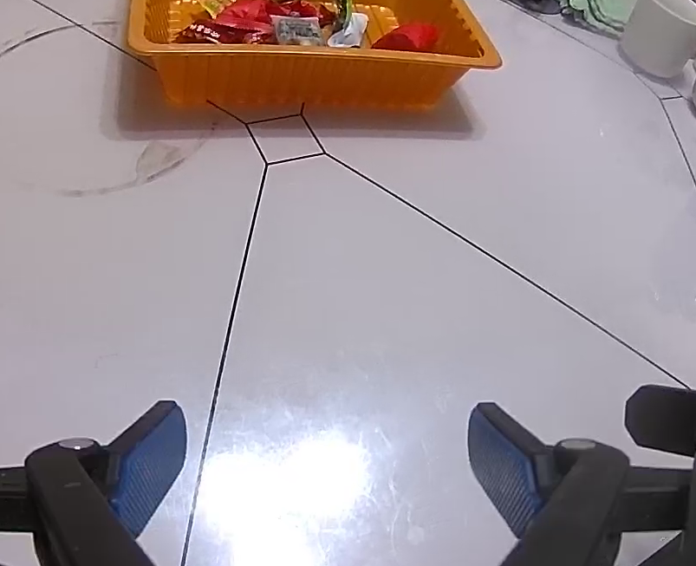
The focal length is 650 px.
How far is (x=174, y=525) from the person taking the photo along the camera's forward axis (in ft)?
0.95

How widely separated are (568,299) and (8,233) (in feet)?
1.22

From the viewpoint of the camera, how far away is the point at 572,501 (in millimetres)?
82

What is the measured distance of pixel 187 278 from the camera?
0.38 m

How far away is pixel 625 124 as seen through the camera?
0.57m

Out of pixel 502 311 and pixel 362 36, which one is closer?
pixel 502 311

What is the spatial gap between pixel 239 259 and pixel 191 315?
50 mm

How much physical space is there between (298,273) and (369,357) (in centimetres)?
7.0

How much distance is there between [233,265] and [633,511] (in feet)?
1.06

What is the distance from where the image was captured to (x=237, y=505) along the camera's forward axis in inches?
11.98

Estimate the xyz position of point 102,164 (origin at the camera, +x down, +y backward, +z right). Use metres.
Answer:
(-0.081, -0.416, -0.168)

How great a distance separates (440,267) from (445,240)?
2.5 centimetres

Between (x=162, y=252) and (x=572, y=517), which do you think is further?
(x=162, y=252)

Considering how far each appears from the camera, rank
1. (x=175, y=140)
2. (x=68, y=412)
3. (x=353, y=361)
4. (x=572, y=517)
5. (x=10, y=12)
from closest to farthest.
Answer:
(x=572, y=517) < (x=68, y=412) < (x=353, y=361) < (x=175, y=140) < (x=10, y=12)

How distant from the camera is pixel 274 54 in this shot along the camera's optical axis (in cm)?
41.2

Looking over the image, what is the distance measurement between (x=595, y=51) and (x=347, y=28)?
31.0 centimetres

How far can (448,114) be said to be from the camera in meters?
0.52

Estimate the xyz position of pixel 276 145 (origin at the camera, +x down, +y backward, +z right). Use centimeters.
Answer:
(-10.0, -45.9, -5.2)

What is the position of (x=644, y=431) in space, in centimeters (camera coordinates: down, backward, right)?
(4.6, -18.1, 9.1)

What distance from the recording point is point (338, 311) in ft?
1.26

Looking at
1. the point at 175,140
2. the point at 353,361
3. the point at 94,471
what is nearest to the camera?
the point at 94,471

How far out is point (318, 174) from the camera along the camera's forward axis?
0.45 meters
